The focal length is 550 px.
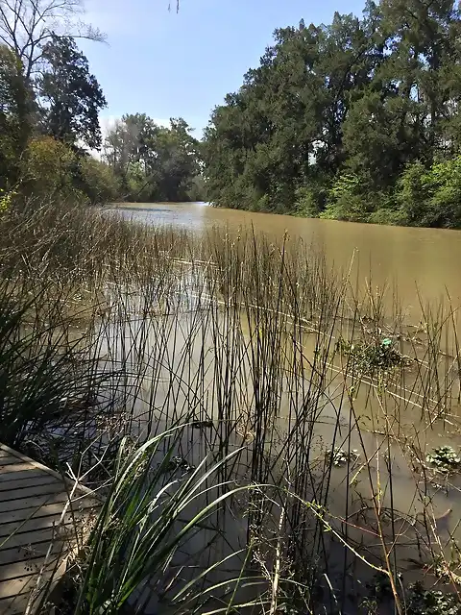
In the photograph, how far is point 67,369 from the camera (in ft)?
9.16

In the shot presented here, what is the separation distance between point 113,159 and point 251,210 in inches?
1007

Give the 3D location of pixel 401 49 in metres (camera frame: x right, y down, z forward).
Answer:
(6.53, -9.82, 21.06)

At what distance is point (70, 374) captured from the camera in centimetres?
283

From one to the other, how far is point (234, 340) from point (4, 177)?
28.1 feet

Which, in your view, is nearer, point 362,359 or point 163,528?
point 163,528

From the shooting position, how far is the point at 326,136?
87.7 feet

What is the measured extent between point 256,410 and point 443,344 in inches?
135

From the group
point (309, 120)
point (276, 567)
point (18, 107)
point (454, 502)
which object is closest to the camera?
point (276, 567)

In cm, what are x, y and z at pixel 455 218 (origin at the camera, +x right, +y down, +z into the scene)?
(721, -284, 1770)

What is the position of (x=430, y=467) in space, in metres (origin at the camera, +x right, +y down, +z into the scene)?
(0.98, 0.79, 2.72)

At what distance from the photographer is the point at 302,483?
6.72 feet

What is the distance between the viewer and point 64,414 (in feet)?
8.77

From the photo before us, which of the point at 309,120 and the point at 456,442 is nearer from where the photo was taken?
the point at 456,442

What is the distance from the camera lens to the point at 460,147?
1841 centimetres

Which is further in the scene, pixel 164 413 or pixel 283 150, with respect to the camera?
pixel 283 150

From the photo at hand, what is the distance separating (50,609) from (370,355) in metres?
2.84

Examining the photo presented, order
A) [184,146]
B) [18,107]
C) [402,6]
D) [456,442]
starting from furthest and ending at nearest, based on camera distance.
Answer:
1. [184,146]
2. [402,6]
3. [18,107]
4. [456,442]

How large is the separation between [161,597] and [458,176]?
1860 centimetres

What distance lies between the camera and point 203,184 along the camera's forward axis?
4447cm

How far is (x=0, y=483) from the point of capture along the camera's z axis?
180 centimetres

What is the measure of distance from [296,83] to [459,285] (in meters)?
21.8

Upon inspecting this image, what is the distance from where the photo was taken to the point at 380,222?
801 inches
